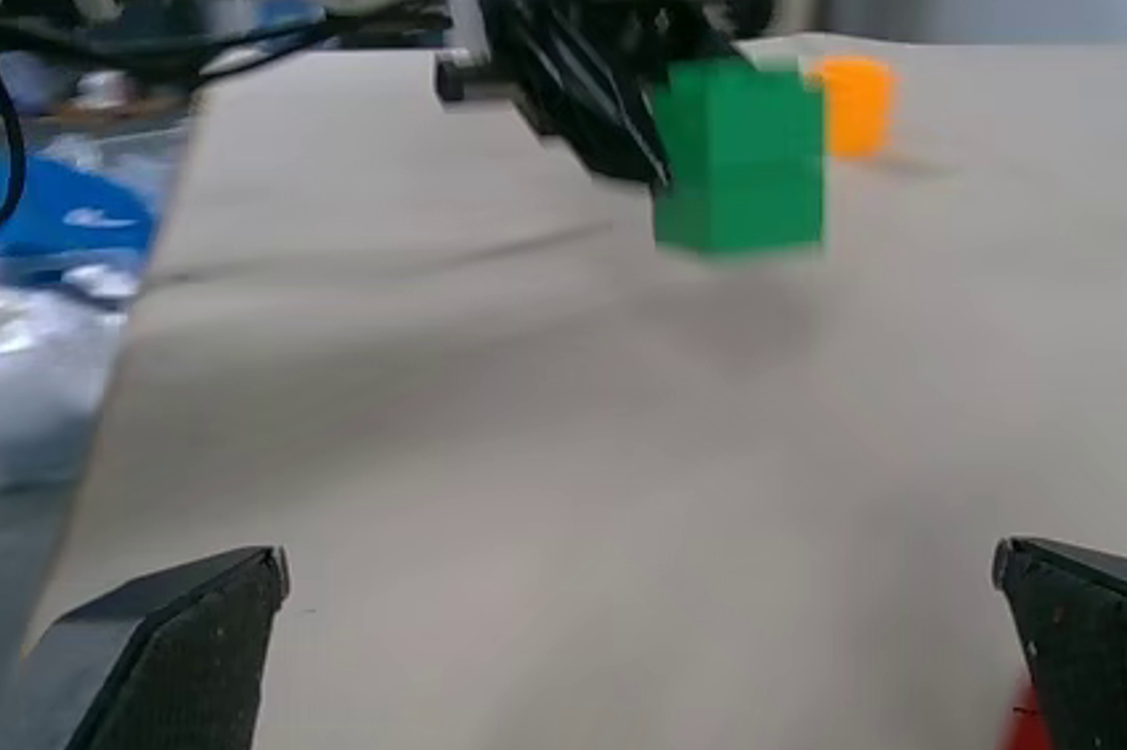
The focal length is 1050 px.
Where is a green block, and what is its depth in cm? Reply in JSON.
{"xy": [762, 210], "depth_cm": 28.5}
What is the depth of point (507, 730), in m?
0.21
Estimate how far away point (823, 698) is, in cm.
21.7
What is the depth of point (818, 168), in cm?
28.6
